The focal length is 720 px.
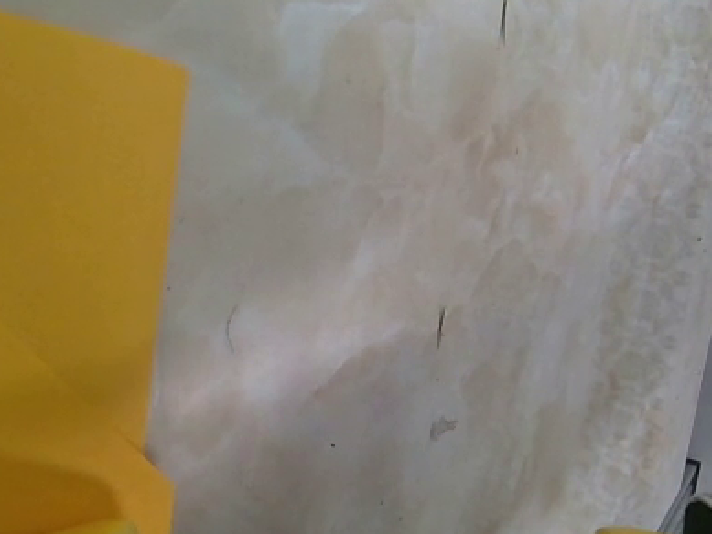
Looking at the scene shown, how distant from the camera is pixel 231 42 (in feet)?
0.331

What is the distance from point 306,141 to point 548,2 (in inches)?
3.90

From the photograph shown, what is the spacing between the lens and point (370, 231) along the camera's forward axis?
138 millimetres

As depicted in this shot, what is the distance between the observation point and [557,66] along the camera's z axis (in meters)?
0.196

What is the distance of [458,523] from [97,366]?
0.140 metres

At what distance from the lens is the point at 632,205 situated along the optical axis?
28.6 centimetres

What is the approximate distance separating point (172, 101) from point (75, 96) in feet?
0.047

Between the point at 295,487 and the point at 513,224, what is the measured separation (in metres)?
0.096

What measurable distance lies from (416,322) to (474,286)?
0.091 feet

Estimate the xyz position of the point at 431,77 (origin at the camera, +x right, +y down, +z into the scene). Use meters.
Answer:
(0.015, -0.038, 0.145)

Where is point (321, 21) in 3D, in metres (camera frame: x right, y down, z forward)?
(-0.005, -0.039, 0.115)

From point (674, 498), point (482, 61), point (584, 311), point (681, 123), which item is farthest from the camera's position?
point (674, 498)

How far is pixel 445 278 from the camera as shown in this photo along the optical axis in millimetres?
166

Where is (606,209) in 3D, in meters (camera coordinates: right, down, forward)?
(0.090, -0.021, 0.259)

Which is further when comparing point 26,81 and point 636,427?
point 636,427

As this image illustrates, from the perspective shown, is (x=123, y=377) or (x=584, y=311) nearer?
(x=123, y=377)

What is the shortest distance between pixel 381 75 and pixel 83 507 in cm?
8.6

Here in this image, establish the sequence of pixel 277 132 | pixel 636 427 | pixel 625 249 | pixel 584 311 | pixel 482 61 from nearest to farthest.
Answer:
pixel 277 132 < pixel 482 61 < pixel 584 311 < pixel 625 249 < pixel 636 427

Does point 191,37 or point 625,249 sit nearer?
point 191,37

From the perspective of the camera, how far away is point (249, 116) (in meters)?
0.106

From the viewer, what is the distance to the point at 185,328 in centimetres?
10.3

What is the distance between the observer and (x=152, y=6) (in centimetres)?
8.9

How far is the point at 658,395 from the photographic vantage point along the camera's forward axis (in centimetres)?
41.2
